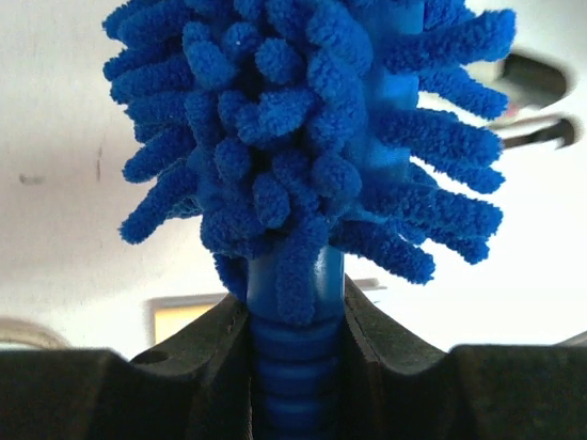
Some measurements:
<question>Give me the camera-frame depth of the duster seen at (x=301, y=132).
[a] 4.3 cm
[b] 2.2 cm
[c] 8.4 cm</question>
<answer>[c]</answer>
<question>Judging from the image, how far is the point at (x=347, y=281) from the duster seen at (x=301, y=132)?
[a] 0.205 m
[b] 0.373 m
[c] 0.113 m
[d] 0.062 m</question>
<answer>[d]</answer>
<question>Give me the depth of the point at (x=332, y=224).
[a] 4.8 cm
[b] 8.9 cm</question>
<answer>[b]</answer>
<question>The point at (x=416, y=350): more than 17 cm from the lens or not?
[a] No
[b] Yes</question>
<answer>[a]</answer>
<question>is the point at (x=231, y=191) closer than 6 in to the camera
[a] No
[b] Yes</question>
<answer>[b]</answer>
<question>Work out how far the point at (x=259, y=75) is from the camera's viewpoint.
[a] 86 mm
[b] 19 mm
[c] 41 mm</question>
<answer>[a]</answer>
